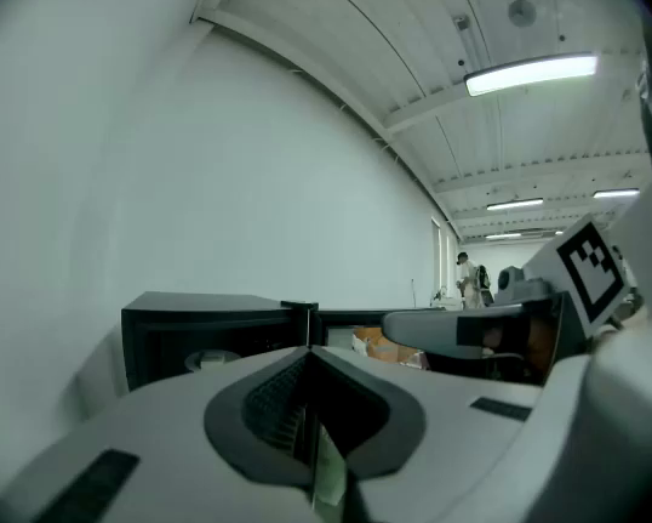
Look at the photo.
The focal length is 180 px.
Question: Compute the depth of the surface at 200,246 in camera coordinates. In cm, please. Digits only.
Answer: 64.8

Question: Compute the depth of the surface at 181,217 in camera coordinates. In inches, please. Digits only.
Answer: 23.1

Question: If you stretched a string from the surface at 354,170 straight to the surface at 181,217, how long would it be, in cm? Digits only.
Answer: 128.9

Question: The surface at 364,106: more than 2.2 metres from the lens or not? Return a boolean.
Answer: false

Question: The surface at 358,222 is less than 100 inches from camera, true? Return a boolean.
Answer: true

